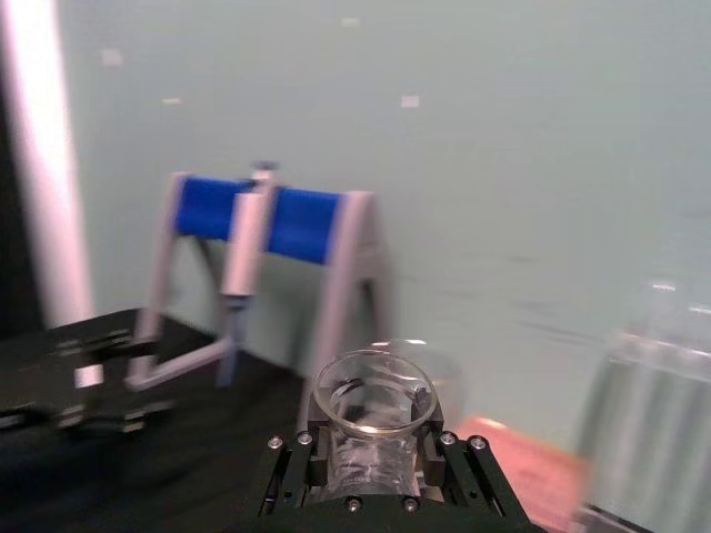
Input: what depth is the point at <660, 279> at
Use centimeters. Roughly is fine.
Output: 34
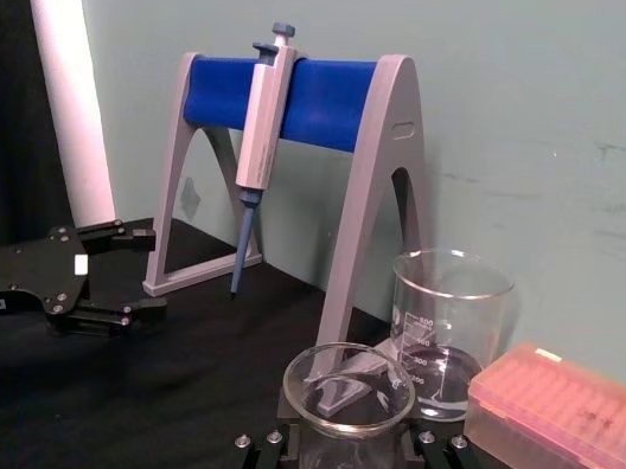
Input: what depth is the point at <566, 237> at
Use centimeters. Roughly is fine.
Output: 36
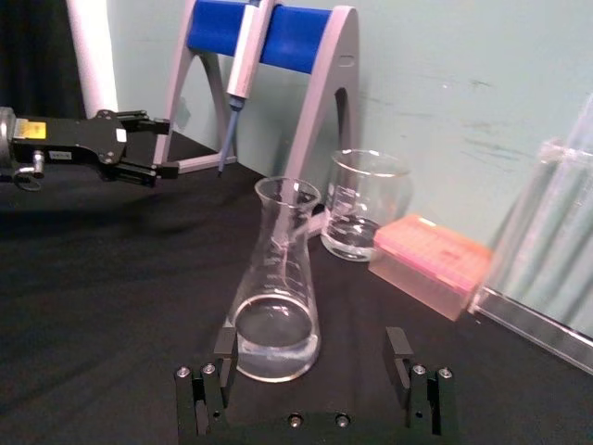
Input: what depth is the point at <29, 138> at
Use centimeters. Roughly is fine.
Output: 34
